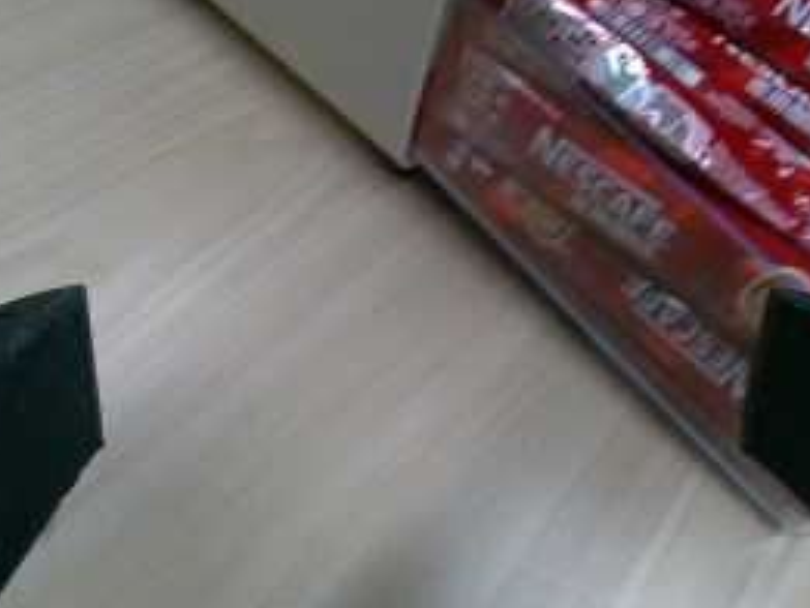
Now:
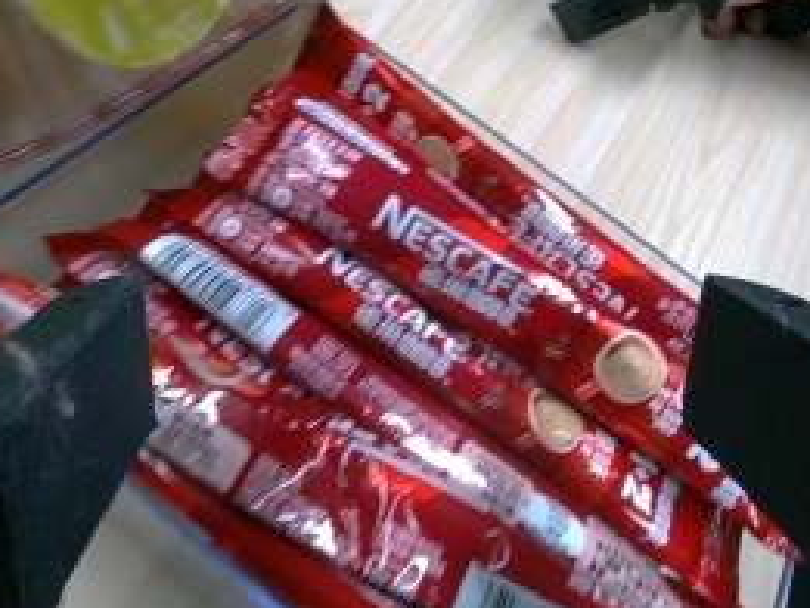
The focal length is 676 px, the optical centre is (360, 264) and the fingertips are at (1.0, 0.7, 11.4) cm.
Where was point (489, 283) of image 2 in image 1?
out of view
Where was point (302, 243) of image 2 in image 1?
[699, 28]
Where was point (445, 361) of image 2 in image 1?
out of view
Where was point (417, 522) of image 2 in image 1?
out of view
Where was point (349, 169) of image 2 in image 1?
out of view
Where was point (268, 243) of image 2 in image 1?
[670, 24]
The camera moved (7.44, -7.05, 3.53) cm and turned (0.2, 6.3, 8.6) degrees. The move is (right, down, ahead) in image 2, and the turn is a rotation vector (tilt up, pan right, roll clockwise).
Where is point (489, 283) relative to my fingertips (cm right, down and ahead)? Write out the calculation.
Match in image 1: out of view, so can't triangulate
Estimated depth ≈ 14.7 cm
Right of the camera = (x - centre x) × depth / focal length = (489 - 360) × 14.7 / 676 = 2.8 cm
Down from the camera = (y - centre y) × depth / focal length = (283 - 264) × 14.7 / 676 = 0.4 cm
From the fingertips = (right, down, depth) - fingertips = (2.8, 0.4, 14.7) - (1.0, 0.7, 11.4) = (1.8, -0.3, 3.3) cm
Would the fingertips close on that exact spot? no
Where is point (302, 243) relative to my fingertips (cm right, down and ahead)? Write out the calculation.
Match in image 1: (699, 28)
Lens distortion: small
Without the rotation = (699, 28) rotated by (-0.2, -6.3, -8.6) degrees = (574, 0)
Shift in x = 574 - 302 = 272 px
Pixels from centre = 574 - 360 = 214 px
Depth = (focal length × move right - pixels from centre × move ahead) / shift = (676 × 7.44 - 214 × 3.53) / 272 = (5029.44 - 755.42) / 272 = 4274.02 / 272 = 15.7 cm
Right of the camera = (x - centre x) × depth / focal length = (302 - 360) × 15.7 / 676 = -1.3 cm
Down from the camera = (y - centre y) × depth / focal length = (243 - 264) × 15.7 / 676 = -0.5 cm
From the fingertips = (right, down, depth) - fingertips = (-1.3, -0.5, 15.7) - (1.0, 0.7, 11.4) = (-2.3, -1.2, 4.3) cm
Would the fingertips close on that exact spot? no
